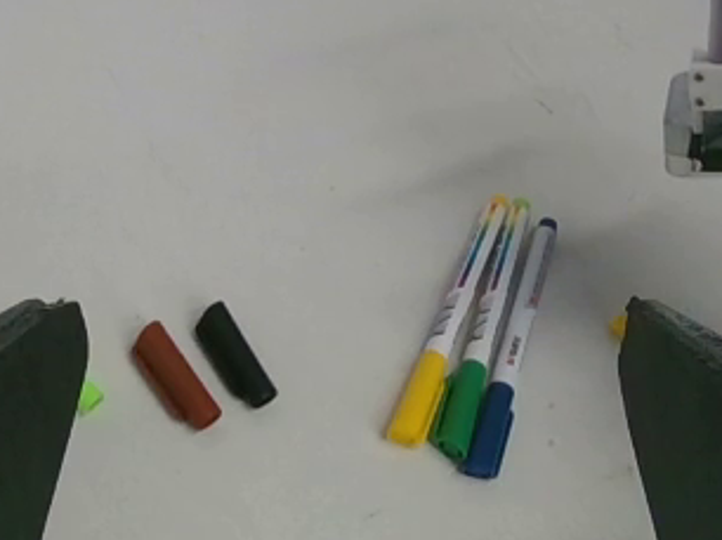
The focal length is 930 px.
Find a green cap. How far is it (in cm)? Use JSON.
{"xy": [468, 390], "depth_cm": 35.9}
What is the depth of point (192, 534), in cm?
30.1
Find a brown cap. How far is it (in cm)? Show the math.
Position in the image: (159, 354)
Edges: (141, 332), (207, 427)
Size in the image = sqrt((207 - 141)**2 + (427 - 332)**2) = 116 px
True size ~ 4.1 cm
Depth = focal length * true size / size in the image = 930 * 4.1 / 116 = 32.9 cm
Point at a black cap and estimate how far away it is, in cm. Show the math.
Position in the image: (220, 338)
Edges: (206, 314), (261, 405)
Size in the image = sqrt((261 - 206)**2 + (405 - 314)**2) = 106 px
True size ~ 3.9 cm
Depth = focal length * true size / size in the image = 930 * 3.9 / 106 = 34.2 cm
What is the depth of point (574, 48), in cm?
54.5
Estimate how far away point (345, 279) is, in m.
0.386
